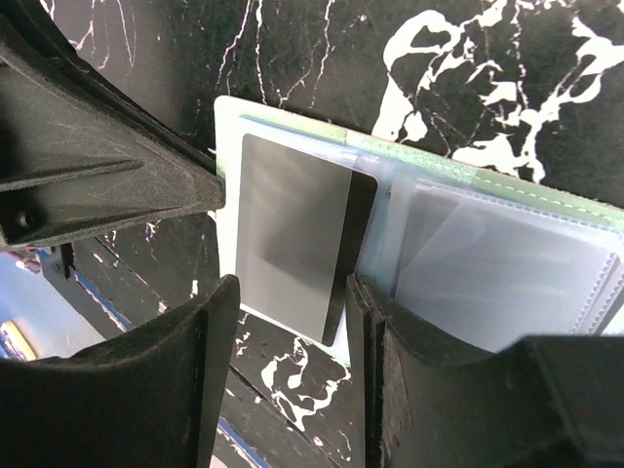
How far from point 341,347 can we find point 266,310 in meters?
0.04

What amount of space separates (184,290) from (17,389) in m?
0.21

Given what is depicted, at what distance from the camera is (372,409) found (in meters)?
0.10

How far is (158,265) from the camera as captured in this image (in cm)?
24.5

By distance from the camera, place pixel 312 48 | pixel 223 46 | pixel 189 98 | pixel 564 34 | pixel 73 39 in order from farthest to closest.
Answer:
1. pixel 73 39
2. pixel 189 98
3. pixel 223 46
4. pixel 312 48
5. pixel 564 34

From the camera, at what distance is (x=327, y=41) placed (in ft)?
0.40

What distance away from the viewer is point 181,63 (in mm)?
163

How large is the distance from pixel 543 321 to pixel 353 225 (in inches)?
2.63

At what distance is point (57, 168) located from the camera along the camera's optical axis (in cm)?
14.0

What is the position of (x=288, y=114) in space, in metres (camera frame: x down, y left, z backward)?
(-0.044, 0.009, -0.138)

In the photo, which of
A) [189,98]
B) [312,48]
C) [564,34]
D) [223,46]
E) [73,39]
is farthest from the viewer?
[73,39]

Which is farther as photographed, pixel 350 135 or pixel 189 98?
pixel 189 98

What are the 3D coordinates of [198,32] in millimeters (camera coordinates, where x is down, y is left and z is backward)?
(-82, 45, -151)

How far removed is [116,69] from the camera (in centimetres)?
19.0

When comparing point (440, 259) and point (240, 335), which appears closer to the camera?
point (440, 259)

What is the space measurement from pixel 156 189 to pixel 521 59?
132 millimetres

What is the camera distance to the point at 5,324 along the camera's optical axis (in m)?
0.58

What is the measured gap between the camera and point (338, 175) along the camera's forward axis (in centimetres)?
13.2

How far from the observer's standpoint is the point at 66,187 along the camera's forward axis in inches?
5.69

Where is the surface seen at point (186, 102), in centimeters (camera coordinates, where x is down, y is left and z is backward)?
(-6.0, 5.6, -17.1)

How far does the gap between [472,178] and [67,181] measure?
144 millimetres

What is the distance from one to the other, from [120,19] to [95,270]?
0.694 ft

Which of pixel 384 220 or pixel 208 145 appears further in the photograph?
pixel 208 145
